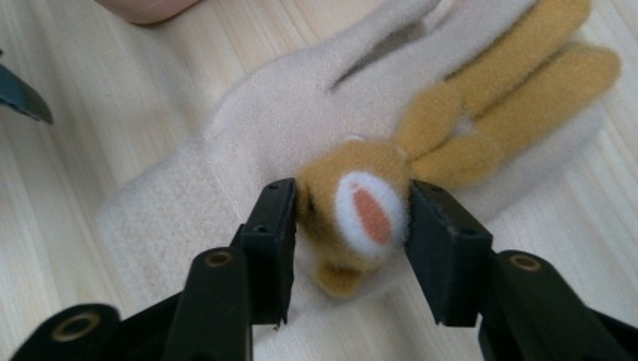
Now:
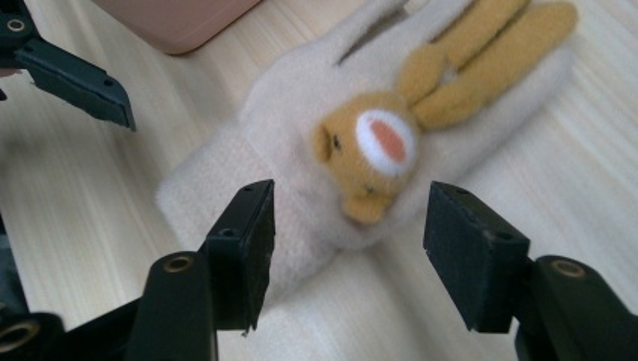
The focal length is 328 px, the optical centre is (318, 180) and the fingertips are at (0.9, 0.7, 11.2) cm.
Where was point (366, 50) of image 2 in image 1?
[368, 75]
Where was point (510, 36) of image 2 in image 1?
[540, 83]
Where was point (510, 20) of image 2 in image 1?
[544, 63]
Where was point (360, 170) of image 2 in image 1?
[335, 245]
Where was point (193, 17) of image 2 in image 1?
out of view
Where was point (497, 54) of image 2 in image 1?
[522, 104]
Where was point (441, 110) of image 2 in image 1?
[447, 172]
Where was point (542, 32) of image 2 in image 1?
[577, 85]
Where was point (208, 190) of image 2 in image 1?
[158, 226]
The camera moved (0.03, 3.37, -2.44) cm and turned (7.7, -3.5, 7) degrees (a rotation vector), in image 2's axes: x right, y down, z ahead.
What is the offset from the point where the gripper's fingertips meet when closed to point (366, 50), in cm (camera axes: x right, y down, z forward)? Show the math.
In image 1: (368, 75)
Lens distortion: small
Without the rotation = (368, 75) rotated by (-7.7, 3.5, -7) degrees = (376, 115)
Shift in y = 115 − 50 = 65 px
Pixels from centre = 115 − 180 = -65 px
Depth = (focal length × move down − pixels from centre × move ahead) / shift = (328 × 3.37 − (-65) × (-2.44)) / 65 = (1105.36 − 158.6) / 65 = 946.76 / 65 = 14.6 cm
Right of the camera = (x − centre x) × depth / focal length = (366 − 318) × 14.6 / 328 = 2.1 cm
Down from the camera = (y − centre y) × depth / focal length = (50 − 180) × 14.6 / 328 = -5.8 cm
From the fingertips = (right, down, depth) − fingertips = (2.1, -5.8, 14.6) − (0.9, 0.7, 11.2) = (1.2, -6.5, 3.4) cm
Between the fingers? no
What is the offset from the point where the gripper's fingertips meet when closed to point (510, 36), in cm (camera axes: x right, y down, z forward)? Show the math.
In image 1: (540, 83)
Lens distortion: small
Without the rotation = (540, 83) rotated by (-7.7, 3.5, -7) degrees = (551, 99)
Shift in y = 99 − 36 = 63 px
Pixels from centre = 99 − 180 = -81 px
Depth = (focal length × move down − pixels from centre × move ahead) / shift = (328 × 3.37 − (-81) × (-2.44)) / 63 = (1105.36 − 197.64) / 63 = 907.72 / 63 = 14.4 cm
Right of the camera = (x − centre x) × depth / focal length = (510 − 318) × 14.4 / 328 = 8.4 cm
Down from the camera = (y − centre y) × depth / focal length = (36 − 180) × 14.4 / 328 = -6.3 cm
From the fingertips = (right, down, depth) − fingertips = (8.4, -6.3, 14.4) − (0.9, 0.7, 11.2) = (7.5, -7.0, 3.2) cm
Between the fingers? no
